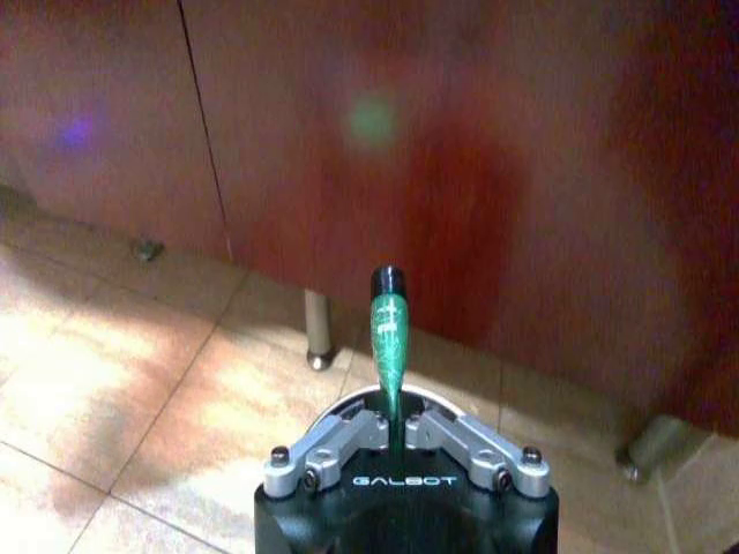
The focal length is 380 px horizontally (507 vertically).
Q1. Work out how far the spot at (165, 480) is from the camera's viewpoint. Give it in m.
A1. 0.626

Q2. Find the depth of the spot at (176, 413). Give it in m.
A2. 0.695

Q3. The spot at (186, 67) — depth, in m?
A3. 0.466

